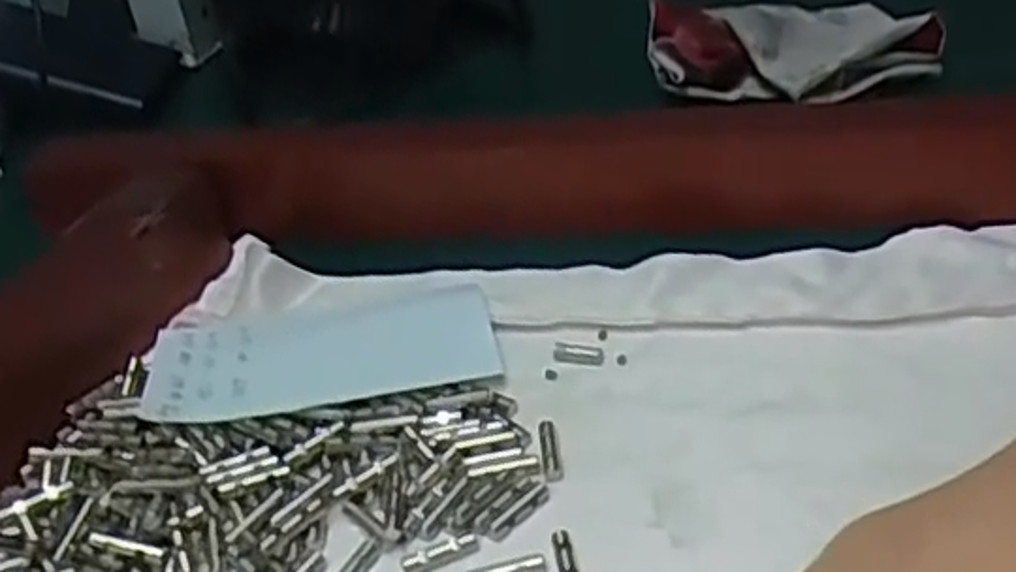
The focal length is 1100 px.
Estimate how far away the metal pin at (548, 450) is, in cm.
31.1
